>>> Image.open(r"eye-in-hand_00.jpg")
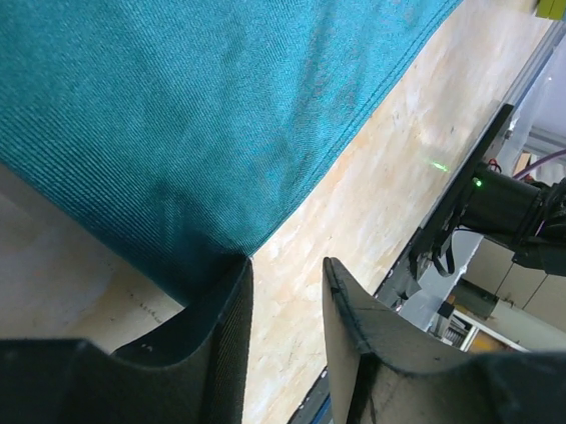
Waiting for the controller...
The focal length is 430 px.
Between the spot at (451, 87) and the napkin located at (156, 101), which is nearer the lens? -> napkin located at (156, 101)
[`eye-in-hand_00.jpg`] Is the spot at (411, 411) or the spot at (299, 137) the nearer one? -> spot at (411, 411)
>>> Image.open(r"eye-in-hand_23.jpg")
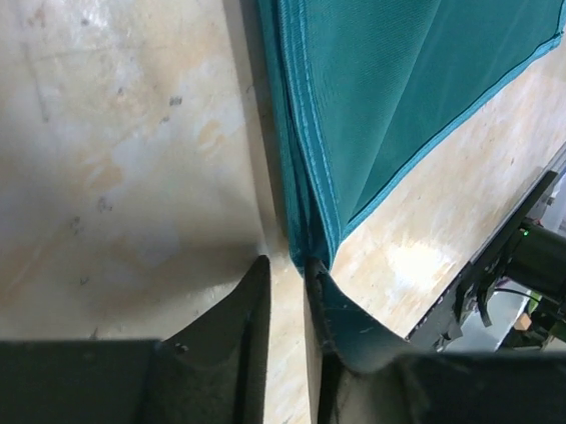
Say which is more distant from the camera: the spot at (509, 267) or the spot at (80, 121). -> spot at (509, 267)
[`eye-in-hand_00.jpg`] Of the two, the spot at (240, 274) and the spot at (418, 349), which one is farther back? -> spot at (240, 274)
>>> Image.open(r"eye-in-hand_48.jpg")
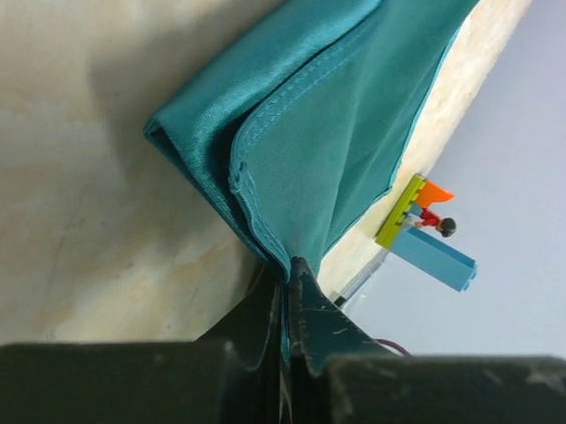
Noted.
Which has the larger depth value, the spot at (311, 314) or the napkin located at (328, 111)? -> napkin located at (328, 111)
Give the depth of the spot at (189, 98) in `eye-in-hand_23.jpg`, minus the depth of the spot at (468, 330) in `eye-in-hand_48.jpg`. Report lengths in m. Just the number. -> -0.630
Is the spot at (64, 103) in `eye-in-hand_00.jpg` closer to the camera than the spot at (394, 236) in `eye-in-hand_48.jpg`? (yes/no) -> yes
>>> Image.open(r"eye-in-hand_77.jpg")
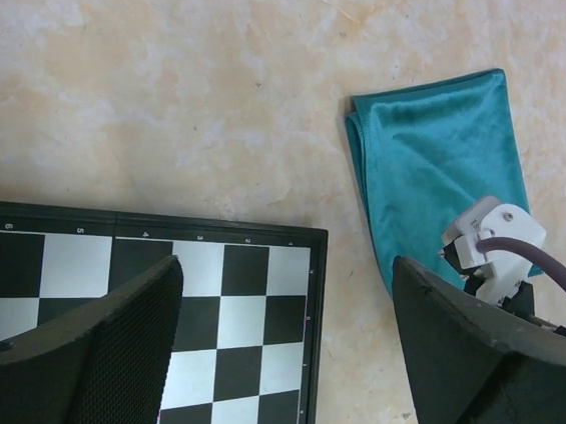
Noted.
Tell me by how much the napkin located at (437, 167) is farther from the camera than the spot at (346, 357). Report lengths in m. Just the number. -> 0.061
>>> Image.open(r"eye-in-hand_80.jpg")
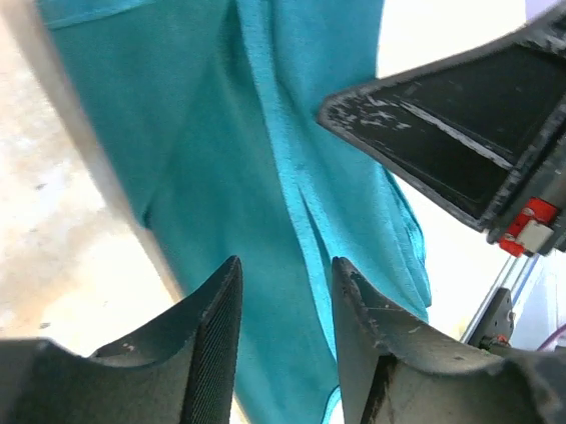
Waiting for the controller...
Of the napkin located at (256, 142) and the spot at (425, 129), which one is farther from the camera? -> napkin located at (256, 142)
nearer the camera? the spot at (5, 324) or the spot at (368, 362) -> spot at (368, 362)
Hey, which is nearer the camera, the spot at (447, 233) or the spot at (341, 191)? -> spot at (341, 191)
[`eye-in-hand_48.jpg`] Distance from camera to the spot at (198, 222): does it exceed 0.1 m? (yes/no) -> yes
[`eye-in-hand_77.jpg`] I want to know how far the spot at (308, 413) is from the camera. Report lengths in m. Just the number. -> 0.331
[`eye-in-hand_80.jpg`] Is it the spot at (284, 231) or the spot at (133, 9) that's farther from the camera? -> spot at (284, 231)
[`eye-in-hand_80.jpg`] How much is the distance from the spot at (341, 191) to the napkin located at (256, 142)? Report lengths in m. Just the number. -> 0.050
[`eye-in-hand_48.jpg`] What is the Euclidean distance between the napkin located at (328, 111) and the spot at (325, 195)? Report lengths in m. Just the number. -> 0.039
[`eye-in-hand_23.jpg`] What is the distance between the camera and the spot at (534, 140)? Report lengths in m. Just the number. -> 0.364
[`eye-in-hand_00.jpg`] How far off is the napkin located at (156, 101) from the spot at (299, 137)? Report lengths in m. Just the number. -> 0.061
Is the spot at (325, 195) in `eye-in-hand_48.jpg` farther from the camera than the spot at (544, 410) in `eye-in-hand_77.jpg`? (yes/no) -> yes
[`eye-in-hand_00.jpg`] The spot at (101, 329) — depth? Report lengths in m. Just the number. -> 0.112
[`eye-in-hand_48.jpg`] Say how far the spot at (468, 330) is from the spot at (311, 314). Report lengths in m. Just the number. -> 0.731
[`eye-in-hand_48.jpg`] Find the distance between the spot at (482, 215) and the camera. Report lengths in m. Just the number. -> 0.662
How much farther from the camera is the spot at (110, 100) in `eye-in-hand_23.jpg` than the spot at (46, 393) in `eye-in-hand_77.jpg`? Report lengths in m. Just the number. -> 0.021
